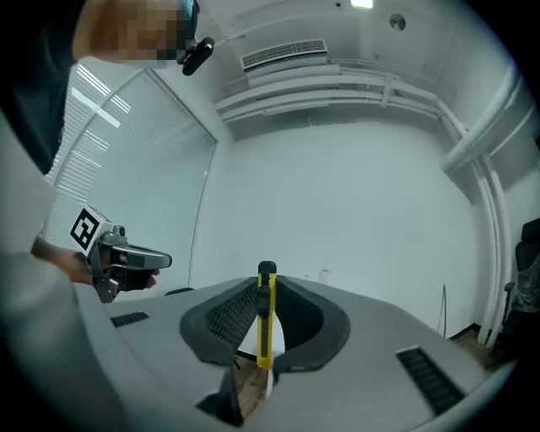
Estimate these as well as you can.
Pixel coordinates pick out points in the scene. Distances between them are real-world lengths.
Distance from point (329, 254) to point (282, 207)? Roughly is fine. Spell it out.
sixty-one centimetres
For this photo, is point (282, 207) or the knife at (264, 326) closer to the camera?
the knife at (264, 326)
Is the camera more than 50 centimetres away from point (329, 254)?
yes
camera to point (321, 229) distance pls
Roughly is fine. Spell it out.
one hundred seven centimetres
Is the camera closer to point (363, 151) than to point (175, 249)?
no
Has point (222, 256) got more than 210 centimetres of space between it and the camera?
no
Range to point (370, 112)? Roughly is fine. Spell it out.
one hundred twenty-two centimetres
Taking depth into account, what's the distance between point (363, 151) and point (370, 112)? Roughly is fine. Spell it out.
eighty-five centimetres
